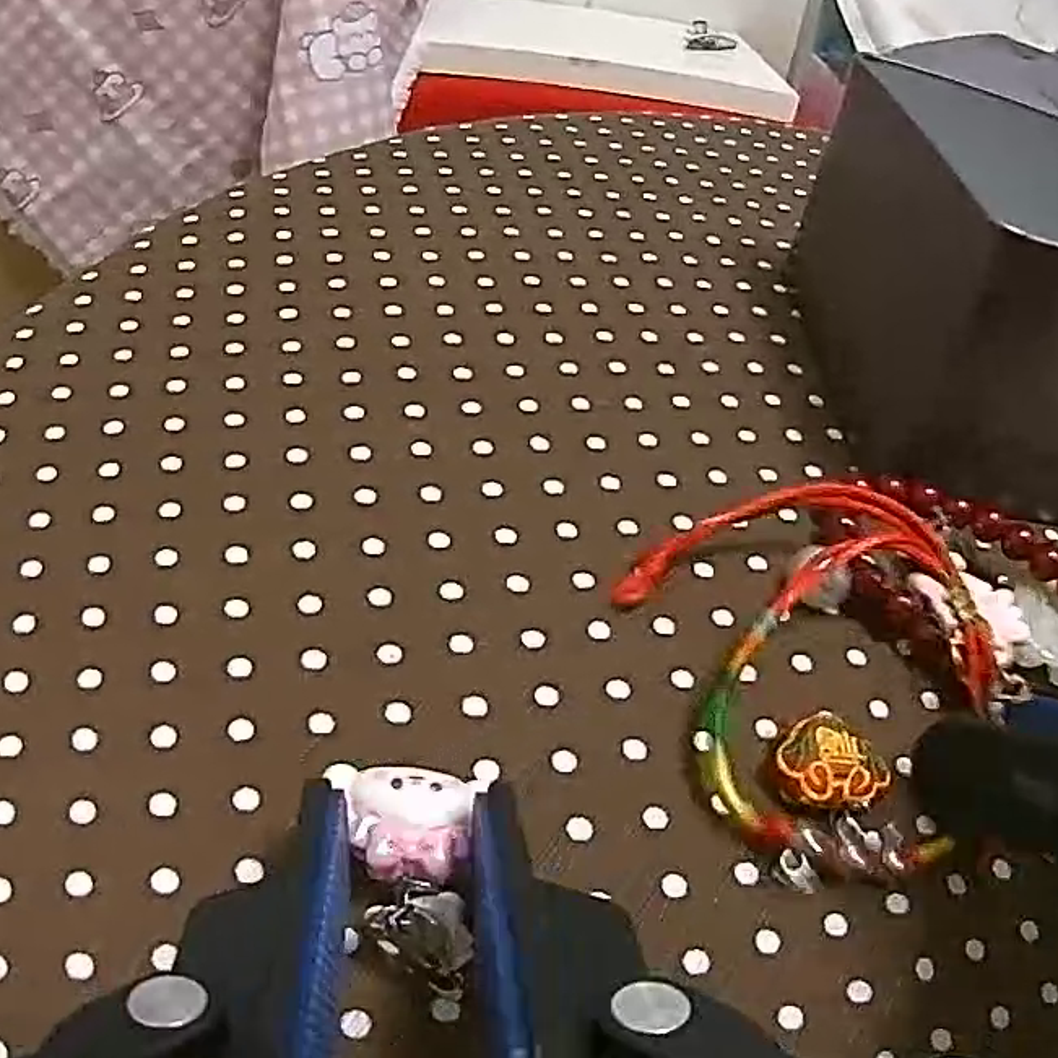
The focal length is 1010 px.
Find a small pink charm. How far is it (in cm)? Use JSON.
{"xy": [407, 821], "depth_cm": 11.9}
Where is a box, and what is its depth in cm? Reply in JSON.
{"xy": [1057, 329], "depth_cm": 16.0}
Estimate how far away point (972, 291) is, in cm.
15.8
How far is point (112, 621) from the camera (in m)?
0.157
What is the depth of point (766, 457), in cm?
20.1
